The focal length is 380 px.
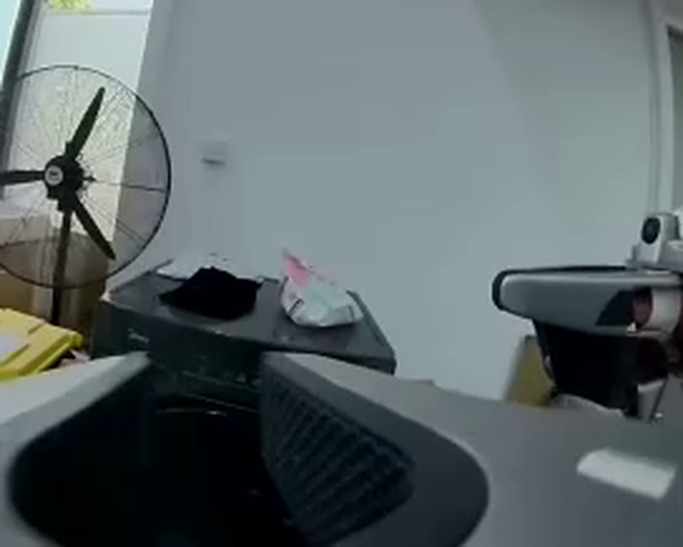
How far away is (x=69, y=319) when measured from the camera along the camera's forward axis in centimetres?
151.8

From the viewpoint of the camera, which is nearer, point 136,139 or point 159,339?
point 159,339

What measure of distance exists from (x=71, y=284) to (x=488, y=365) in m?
1.604

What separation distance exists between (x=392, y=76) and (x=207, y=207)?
2.795 feet

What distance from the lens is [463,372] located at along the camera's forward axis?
1.587 meters

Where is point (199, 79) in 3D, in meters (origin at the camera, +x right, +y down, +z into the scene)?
(-0.503, -0.730, 1.226)

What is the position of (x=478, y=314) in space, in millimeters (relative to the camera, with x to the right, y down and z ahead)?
(523, 165, 1546)

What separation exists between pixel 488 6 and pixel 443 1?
0.191 meters

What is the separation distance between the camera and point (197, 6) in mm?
1155

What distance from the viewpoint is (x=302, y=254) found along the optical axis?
1.416 m

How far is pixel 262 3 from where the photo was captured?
3.904 ft

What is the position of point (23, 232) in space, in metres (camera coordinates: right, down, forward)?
(-1.304, -0.111, 1.214)

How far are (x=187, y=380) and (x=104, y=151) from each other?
1.021m

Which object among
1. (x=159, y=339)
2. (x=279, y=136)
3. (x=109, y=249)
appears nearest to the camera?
(x=159, y=339)

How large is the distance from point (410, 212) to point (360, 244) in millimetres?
217

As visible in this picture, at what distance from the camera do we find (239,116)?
127.8 cm

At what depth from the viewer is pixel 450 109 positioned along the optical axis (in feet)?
4.495

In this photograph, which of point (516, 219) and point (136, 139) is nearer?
point (136, 139)

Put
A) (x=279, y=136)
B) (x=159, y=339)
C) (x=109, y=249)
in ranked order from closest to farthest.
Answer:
(x=159, y=339)
(x=109, y=249)
(x=279, y=136)

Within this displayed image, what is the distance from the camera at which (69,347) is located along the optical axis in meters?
0.968

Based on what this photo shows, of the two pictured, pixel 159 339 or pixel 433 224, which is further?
pixel 433 224

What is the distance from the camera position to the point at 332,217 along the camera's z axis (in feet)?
4.590

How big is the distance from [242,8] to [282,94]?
38.9cm
